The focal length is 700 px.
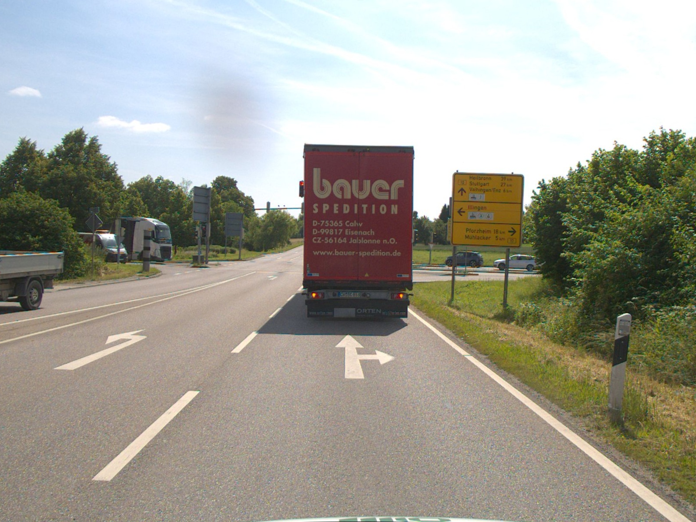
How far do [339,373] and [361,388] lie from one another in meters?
1.01

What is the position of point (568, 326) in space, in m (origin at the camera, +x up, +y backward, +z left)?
(-1.49, -16.55, -5.21)

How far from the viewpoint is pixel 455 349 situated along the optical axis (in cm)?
1173

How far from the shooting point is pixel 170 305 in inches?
785

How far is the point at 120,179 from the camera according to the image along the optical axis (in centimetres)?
5608

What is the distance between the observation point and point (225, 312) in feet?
58.8

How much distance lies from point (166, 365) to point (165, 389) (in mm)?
1578

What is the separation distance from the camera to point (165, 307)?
19.1 metres

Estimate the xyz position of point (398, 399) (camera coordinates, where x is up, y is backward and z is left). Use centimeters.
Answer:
(-142, -755, -55)

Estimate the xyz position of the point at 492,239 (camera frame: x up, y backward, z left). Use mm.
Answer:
(723, -25000, -5150)

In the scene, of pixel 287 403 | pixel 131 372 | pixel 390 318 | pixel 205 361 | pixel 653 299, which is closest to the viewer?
pixel 287 403

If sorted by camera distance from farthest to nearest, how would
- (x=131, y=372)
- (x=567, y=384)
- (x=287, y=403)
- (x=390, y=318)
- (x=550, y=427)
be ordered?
(x=390, y=318), (x=131, y=372), (x=567, y=384), (x=287, y=403), (x=550, y=427)

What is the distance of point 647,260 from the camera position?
1484 cm

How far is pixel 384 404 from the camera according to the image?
7187 millimetres

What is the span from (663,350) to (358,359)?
5143 mm

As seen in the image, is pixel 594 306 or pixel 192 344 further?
pixel 594 306

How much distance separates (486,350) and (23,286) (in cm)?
1185

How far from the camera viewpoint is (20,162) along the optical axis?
5651 cm

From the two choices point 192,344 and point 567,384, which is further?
point 192,344

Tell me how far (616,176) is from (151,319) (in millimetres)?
13274

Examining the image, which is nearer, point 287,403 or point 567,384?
point 287,403

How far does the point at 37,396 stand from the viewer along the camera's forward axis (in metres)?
7.30

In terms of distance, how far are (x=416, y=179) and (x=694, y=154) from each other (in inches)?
348
